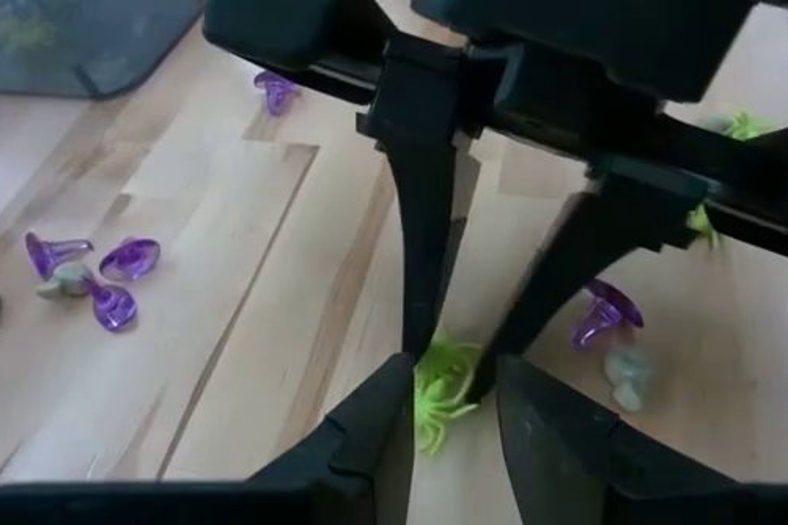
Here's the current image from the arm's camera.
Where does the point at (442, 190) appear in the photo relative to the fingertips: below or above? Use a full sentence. In the photo, the point at (442, 190) is above the fingertips.
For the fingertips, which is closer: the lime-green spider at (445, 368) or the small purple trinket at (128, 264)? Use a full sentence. Weighing the lime-green spider at (445, 368) against the small purple trinket at (128, 264), the one closer to the hand is the lime-green spider.
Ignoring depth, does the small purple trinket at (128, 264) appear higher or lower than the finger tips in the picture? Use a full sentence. In the picture, the small purple trinket at (128, 264) appears higher than the finger tips.
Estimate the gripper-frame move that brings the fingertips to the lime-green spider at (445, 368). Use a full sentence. In the gripper frame, the offset from the fingertips to the lime-green spider at (445, 368) is 1 mm right, 26 mm down and 51 mm forward.
